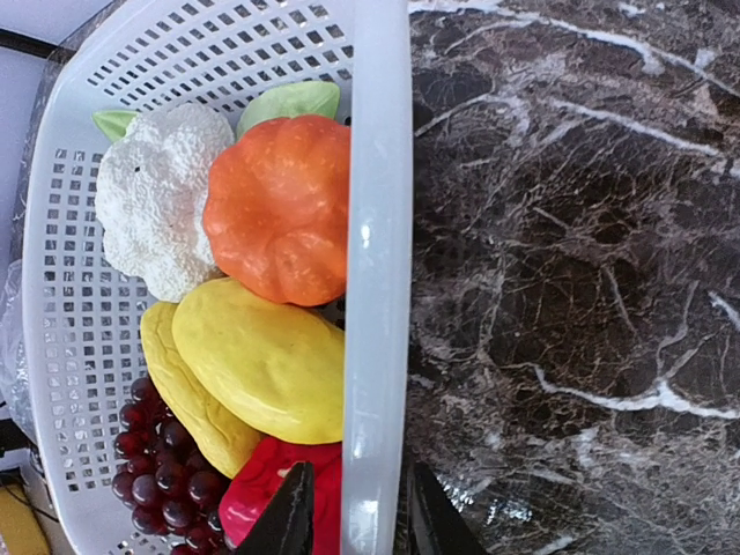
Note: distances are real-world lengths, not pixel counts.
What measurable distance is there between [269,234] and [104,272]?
17.7cm

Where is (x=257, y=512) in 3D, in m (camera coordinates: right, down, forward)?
(-0.020, 0.046, 0.067)

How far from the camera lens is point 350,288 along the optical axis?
0.081 m

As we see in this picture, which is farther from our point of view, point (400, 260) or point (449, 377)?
point (449, 377)

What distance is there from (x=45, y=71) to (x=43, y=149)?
665mm

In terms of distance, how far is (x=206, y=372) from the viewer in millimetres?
167

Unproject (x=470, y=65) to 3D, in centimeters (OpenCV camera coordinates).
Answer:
(5.4, -10.4, 17.0)

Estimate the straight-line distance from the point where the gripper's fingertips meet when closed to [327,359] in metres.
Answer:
0.064

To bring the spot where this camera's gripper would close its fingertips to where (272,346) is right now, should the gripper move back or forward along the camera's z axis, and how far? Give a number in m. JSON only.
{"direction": "forward", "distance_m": 0.063}

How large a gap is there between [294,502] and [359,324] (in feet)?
0.142

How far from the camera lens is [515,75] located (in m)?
0.159

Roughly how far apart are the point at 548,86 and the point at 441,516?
0.173 meters

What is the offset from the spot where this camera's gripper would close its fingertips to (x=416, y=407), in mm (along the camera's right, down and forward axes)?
(27, 11, 90)

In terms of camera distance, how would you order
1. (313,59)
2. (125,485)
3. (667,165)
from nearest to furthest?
(667,165), (313,59), (125,485)

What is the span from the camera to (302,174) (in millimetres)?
136

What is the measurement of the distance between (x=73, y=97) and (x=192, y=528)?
0.912 feet

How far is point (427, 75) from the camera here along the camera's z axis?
181 millimetres

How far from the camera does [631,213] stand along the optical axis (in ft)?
0.449

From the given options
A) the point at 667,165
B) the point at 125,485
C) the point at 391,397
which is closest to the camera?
the point at 391,397

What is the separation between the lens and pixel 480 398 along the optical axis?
0.554 feet

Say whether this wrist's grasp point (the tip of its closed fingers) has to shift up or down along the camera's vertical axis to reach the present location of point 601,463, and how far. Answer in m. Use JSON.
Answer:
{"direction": "down", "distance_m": 0.030}

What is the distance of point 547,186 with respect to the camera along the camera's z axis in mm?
155

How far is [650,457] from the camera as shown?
12.9cm

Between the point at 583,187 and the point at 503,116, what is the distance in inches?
1.92

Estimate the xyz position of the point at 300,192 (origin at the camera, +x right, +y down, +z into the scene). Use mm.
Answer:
(-21, -30, 136)

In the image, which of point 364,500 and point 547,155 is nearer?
point 364,500

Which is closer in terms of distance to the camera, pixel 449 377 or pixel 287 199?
pixel 287 199
